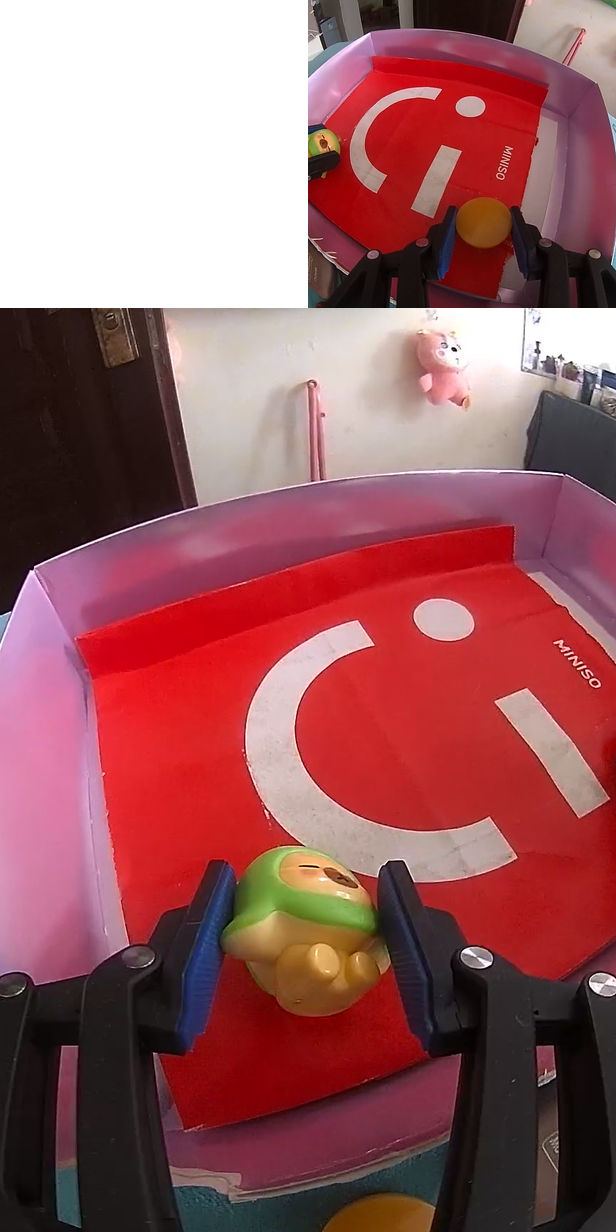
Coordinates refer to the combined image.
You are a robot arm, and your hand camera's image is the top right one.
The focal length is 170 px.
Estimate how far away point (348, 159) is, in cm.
13.3
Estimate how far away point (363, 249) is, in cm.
10.2
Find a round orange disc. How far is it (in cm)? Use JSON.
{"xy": [482, 224], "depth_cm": 10.7}
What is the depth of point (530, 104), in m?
0.182
